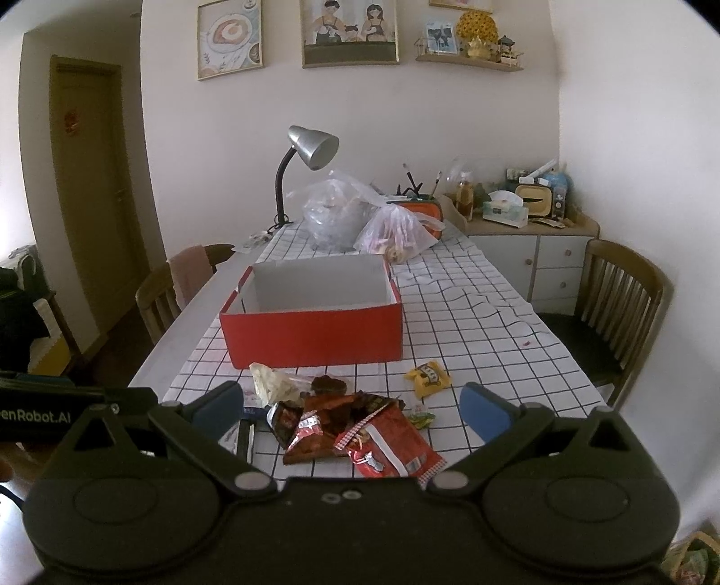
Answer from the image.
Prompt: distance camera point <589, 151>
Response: 99.6 cm

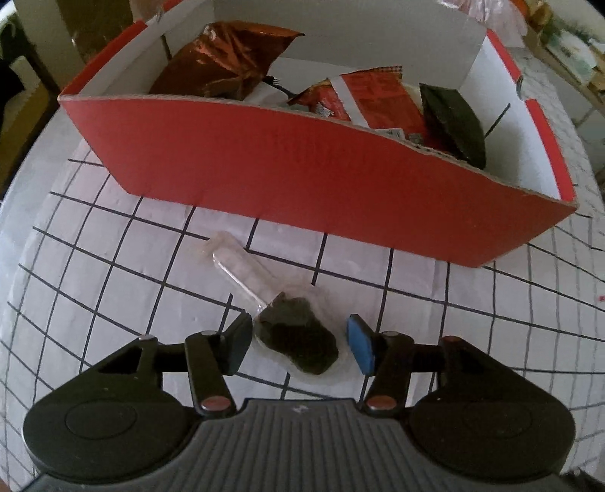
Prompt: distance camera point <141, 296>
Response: 16.6 cm

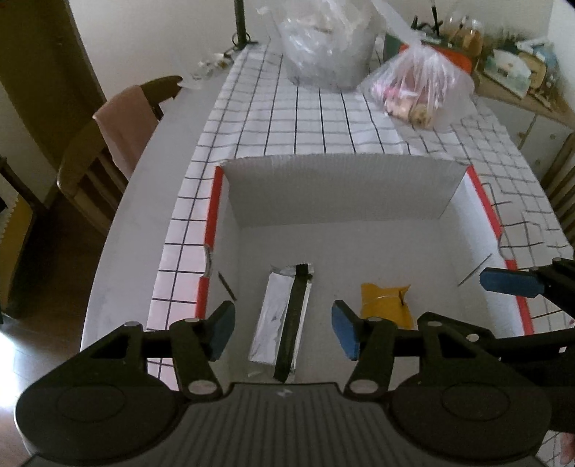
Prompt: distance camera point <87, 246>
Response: 129.9 cm

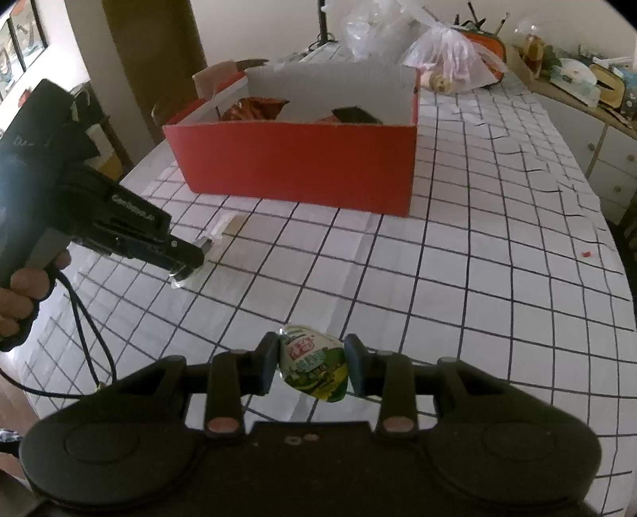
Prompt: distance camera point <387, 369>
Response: 8.3 cm

